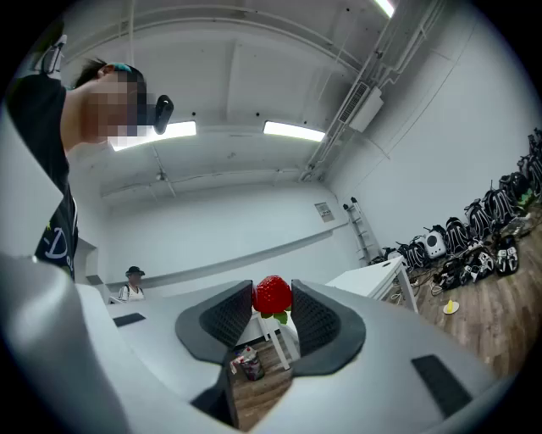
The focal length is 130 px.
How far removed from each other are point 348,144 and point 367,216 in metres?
1.965

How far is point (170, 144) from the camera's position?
1.667 meters

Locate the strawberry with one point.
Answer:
(273, 296)

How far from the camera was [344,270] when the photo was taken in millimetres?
2656

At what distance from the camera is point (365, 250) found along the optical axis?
2.837m

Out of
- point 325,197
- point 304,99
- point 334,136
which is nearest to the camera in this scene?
point 304,99

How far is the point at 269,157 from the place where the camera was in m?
2.768

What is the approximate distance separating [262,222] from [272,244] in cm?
49.3

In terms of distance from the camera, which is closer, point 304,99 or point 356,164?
point 304,99

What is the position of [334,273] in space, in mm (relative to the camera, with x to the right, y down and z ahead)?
(1430, 1293, 2574)

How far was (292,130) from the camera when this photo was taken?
1.875 metres

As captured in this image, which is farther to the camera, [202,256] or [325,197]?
[325,197]

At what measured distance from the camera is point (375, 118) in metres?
2.012

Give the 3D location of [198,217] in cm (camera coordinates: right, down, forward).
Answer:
(-141.9, 2.8, 230.1)

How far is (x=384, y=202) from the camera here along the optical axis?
2.364 meters

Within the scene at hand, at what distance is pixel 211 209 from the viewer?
8.045 ft

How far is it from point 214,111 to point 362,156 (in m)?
3.334

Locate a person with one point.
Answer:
(131,284)

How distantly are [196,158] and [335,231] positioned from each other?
3565 millimetres
